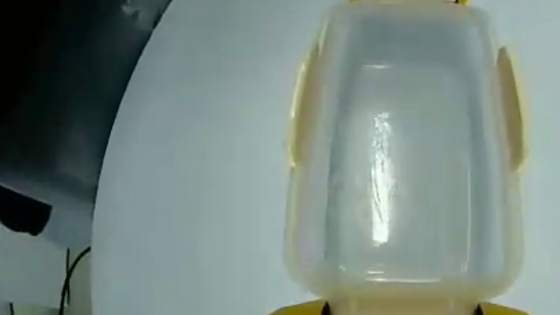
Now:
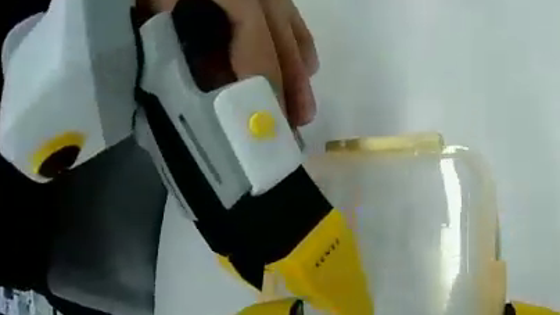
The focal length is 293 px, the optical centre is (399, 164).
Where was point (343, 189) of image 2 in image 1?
[350, 20]
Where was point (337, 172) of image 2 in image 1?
[346, 10]
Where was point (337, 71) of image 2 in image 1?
out of view
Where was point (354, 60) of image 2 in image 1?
out of view
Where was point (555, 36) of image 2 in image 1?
out of view
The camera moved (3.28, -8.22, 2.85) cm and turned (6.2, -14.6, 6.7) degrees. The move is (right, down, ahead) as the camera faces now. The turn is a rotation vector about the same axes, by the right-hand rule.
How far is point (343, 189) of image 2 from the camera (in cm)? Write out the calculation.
Same point in image 1: (350, 20)
Lens distortion: too large to triangulate
Estimated depth ≈ 14.8 cm
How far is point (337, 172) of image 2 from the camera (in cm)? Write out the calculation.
Same point in image 1: (346, 10)
Lens distortion: too large to triangulate
Estimated depth ≈ 15.2 cm
